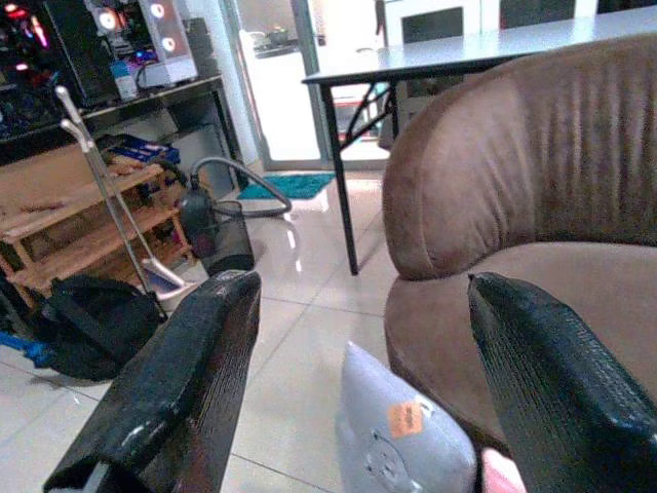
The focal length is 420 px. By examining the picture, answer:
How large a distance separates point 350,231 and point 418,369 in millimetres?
849

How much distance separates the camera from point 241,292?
8.6 centimetres

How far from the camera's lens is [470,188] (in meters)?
0.795

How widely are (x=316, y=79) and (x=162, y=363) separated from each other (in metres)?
1.233

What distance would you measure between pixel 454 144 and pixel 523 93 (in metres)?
0.192

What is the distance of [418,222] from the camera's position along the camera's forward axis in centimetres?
76.2

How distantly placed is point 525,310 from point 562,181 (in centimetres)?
85.6

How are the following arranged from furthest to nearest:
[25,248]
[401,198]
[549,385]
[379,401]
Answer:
[25,248], [401,198], [379,401], [549,385]

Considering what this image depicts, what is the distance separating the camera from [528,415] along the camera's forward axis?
0.247 ft

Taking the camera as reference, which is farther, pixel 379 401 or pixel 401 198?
pixel 401 198

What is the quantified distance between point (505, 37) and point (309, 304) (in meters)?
1.043

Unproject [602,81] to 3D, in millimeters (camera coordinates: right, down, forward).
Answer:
(506, -318, 784)

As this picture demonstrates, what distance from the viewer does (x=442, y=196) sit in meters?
0.765

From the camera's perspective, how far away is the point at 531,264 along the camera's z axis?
792 mm

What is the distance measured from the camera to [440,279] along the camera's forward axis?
80.6 cm

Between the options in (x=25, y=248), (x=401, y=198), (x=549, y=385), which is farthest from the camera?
(x=25, y=248)

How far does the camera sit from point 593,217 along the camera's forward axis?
81.6 centimetres

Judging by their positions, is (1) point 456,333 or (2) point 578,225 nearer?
(1) point 456,333

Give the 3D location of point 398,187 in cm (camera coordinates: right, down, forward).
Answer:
(11.9, -11.3, 76.8)

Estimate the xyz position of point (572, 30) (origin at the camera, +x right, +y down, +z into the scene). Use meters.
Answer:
(0.655, -0.605, 1.141)

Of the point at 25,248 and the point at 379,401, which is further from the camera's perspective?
the point at 25,248

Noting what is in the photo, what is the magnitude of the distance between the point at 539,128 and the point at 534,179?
0.098 metres

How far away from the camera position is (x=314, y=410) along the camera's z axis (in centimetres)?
104.0
